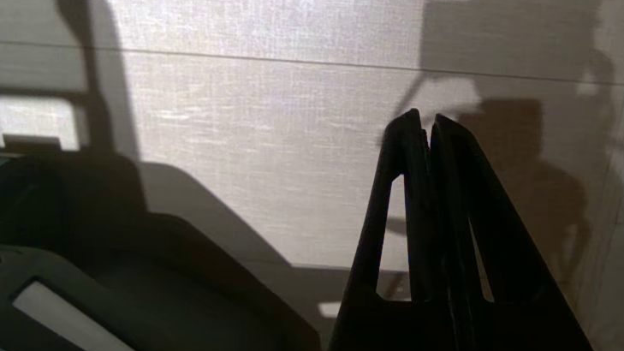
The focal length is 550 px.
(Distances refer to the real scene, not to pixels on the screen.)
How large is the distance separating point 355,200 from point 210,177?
13.1 centimetres

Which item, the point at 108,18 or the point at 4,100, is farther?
the point at 4,100

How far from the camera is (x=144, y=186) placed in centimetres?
52.5

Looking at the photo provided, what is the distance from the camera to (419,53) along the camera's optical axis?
1.434 ft

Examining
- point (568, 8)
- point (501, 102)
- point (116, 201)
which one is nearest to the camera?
point (568, 8)

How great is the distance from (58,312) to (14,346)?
0.03 metres

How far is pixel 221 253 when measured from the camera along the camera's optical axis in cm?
54.3

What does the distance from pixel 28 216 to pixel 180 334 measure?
168 mm

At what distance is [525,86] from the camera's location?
434 millimetres

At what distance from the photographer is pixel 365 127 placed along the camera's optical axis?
470 millimetres

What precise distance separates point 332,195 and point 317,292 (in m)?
0.11

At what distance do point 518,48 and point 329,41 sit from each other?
0.500ft

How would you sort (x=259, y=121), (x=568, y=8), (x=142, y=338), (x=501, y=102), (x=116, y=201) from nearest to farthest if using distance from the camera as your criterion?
1. (x=142, y=338)
2. (x=568, y=8)
3. (x=501, y=102)
4. (x=259, y=121)
5. (x=116, y=201)

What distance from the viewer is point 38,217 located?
47.9cm

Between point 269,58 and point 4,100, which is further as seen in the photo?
point 4,100

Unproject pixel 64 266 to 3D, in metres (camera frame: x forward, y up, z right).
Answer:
(0.357, -0.054, -0.146)

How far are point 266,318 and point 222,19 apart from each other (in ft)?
0.94

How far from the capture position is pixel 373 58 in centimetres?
44.5

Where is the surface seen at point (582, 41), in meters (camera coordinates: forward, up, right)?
(0.413, 0.107, 0.216)

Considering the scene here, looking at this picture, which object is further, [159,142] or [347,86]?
[159,142]

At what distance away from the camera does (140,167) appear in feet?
1.70

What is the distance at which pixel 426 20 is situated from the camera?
42.6 cm

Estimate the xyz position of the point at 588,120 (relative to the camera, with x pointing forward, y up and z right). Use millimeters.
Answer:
(438, 46, 232)
